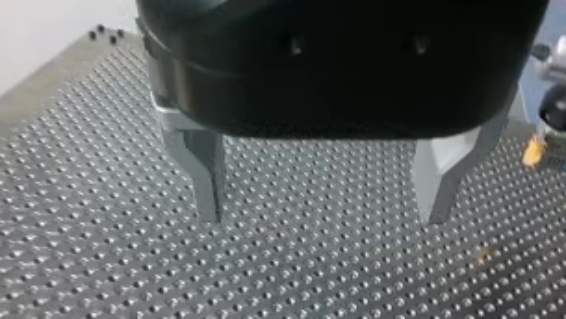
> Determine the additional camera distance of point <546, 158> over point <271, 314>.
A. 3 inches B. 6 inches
B
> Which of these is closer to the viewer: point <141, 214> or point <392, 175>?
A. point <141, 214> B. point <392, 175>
A
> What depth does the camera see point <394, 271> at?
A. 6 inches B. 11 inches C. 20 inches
C
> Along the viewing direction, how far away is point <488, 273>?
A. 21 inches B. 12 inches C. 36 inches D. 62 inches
A
